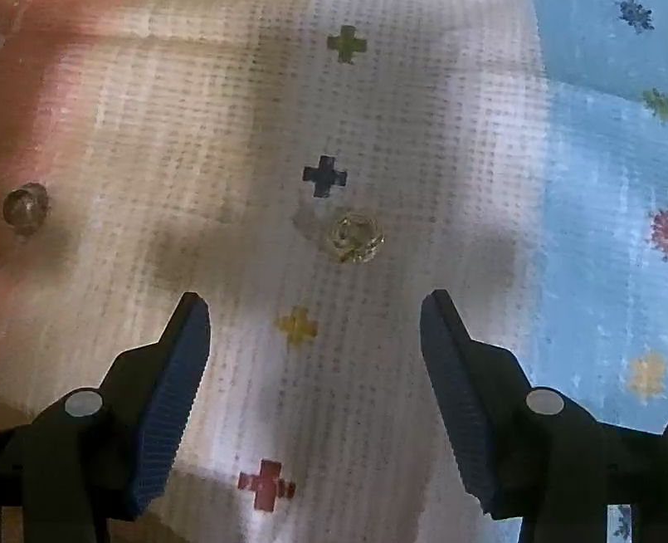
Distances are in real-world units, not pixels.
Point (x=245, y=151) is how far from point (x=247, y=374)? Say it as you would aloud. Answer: Three inches.
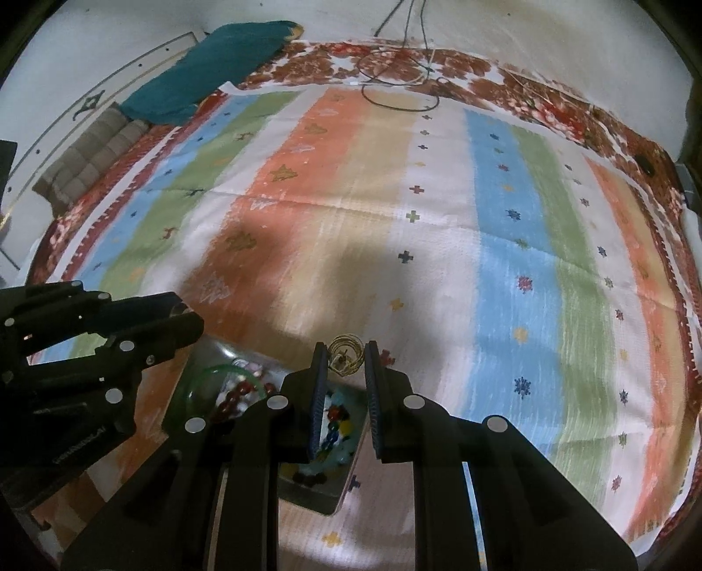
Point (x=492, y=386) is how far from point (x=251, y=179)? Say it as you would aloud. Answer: Sixteen inches.
